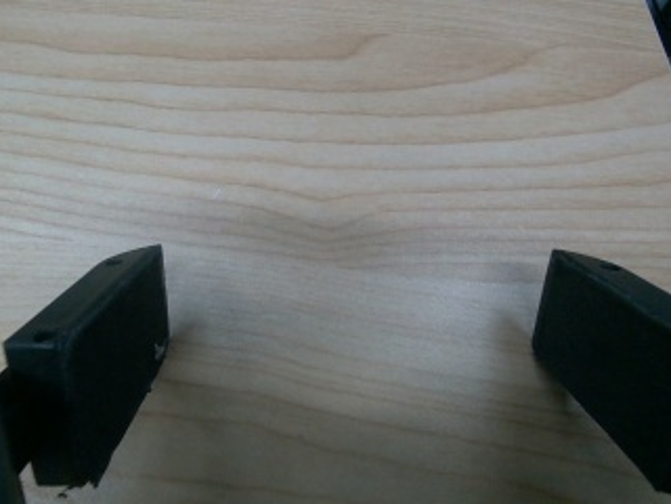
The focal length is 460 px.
Camera-to-spot at <240, 85> range?
A. 13.8 cm
B. 8.3 cm
C. 3.0 cm
D. 5.0 cm
Answer: A. 13.8 cm
Say the depth of the spot at <483, 410>.
A. 10.3 cm
B. 15.8 cm
Answer: A. 10.3 cm
How far from the spot at <483, 410> is the spot at <189, 66>?
A. 24.0 cm
B. 12.8 cm
Answer: B. 12.8 cm
